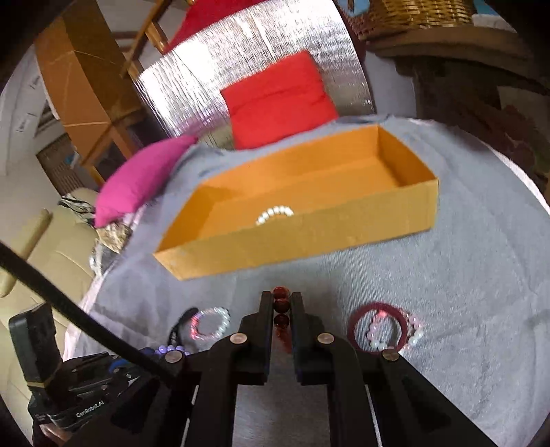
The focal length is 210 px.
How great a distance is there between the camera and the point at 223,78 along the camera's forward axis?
2.290ft

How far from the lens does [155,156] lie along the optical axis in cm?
55.8

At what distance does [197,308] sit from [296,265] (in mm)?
141

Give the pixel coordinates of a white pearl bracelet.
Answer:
[274, 212]

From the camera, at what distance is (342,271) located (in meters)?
0.207

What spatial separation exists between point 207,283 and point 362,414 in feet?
0.872

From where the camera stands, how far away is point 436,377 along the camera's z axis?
4.02 inches

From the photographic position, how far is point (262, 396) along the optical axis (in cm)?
14.9

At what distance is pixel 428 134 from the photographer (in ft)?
1.006

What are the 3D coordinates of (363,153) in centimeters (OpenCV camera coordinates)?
(14.9, -15.6, 32.4)

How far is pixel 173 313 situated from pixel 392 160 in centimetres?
39.8

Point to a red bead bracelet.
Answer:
(281, 304)

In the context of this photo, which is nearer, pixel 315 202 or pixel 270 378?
pixel 270 378

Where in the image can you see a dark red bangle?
(376, 325)

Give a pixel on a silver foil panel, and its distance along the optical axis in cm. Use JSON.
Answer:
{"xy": [247, 65], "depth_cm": 65.3}

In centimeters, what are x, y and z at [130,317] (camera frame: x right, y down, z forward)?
(-27.6, 14.0, 30.4)

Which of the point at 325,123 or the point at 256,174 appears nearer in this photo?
the point at 256,174

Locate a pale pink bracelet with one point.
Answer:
(411, 329)

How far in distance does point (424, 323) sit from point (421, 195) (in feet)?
0.375

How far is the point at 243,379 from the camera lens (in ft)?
0.218

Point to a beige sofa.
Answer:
[31, 248]

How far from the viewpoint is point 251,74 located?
685 mm

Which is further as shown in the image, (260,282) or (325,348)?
(260,282)
